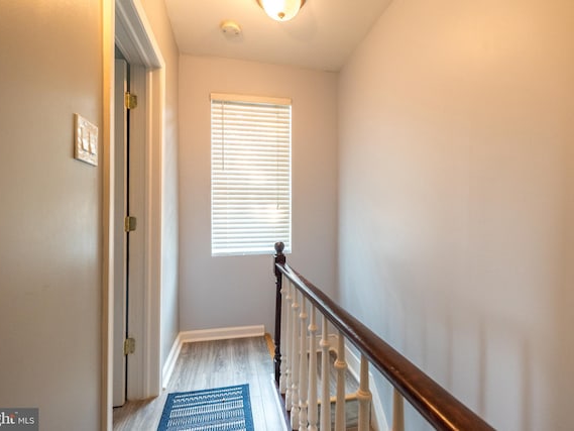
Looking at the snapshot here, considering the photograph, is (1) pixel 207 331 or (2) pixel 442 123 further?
(1) pixel 207 331

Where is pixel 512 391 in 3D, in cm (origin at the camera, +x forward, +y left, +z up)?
(107, -90, -70)

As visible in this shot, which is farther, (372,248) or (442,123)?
(372,248)

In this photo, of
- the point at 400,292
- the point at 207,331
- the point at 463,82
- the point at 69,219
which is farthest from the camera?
the point at 207,331

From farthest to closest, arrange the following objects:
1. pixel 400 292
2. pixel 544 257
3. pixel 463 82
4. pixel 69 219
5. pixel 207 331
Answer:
1. pixel 207 331
2. pixel 400 292
3. pixel 463 82
4. pixel 544 257
5. pixel 69 219

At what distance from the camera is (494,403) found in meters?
1.15

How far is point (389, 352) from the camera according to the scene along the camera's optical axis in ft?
2.18

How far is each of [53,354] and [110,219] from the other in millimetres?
458

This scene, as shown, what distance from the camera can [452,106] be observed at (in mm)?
1394

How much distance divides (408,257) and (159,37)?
7.06ft

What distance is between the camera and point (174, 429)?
156 cm

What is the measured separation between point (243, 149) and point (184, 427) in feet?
7.08

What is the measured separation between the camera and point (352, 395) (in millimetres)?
1900

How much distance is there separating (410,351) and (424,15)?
2.02 m

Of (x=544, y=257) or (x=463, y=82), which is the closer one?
(x=544, y=257)

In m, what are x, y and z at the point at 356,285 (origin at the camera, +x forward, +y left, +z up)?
(2.41, -0.62, -0.61)

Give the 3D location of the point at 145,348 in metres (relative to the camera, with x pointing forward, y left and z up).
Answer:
(1.75, 0.89, -0.84)

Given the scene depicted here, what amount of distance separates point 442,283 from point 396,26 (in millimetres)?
1693

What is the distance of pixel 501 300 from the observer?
44.4 inches

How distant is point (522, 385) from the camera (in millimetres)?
1040

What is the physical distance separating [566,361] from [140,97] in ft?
7.80

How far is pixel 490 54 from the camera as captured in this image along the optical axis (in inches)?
46.3

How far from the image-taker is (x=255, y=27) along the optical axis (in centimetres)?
216
